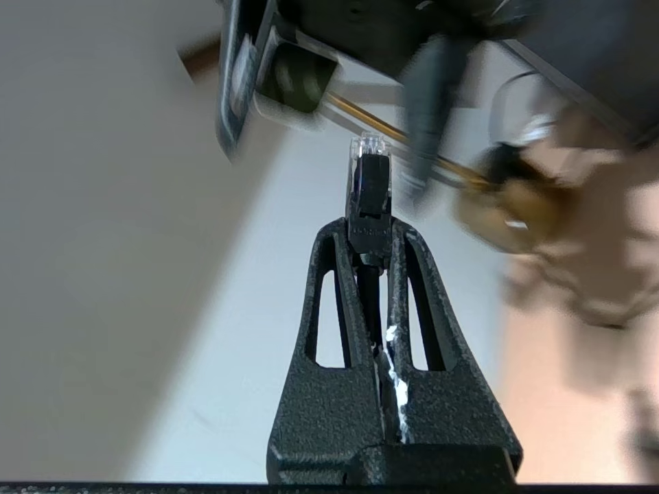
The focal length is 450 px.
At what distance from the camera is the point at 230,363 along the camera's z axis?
45.1 centimetres

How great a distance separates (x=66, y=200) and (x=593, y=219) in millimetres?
611

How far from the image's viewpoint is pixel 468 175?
0.631 m

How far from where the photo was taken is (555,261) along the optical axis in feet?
1.945

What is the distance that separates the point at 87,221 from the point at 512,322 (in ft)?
1.780

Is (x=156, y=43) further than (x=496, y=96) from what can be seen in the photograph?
No

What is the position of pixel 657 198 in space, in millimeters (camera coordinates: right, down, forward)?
(365, -54, 493)

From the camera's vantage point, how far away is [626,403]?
0.419 meters

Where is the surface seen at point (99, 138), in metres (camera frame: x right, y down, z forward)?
(-0.250, -0.118, 0.481)

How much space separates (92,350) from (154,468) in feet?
0.392

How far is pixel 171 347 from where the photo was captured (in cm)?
43.3

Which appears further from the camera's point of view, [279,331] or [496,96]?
[496,96]

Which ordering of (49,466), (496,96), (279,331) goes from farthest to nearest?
(496,96)
(279,331)
(49,466)

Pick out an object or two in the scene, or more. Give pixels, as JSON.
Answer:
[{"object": "connector", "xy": [369, 171]}]

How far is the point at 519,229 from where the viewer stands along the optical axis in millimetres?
615

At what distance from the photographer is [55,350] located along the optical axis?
390 millimetres

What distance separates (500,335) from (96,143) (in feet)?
1.860

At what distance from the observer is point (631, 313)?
0.457 m
